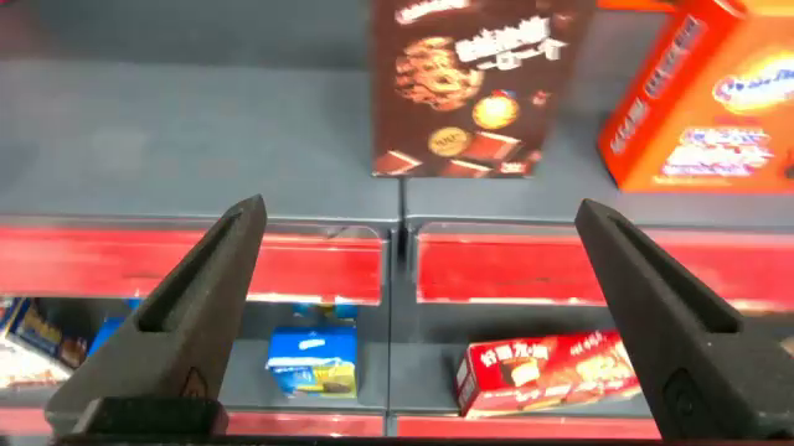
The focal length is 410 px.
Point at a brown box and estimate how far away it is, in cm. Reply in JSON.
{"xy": [473, 56], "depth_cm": 16.7}
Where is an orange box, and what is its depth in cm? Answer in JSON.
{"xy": [699, 136], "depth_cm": 19.0}
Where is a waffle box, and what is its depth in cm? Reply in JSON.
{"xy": [530, 373], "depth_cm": 44.7}
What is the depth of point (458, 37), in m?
0.161
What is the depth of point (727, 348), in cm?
7.3
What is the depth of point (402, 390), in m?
0.536
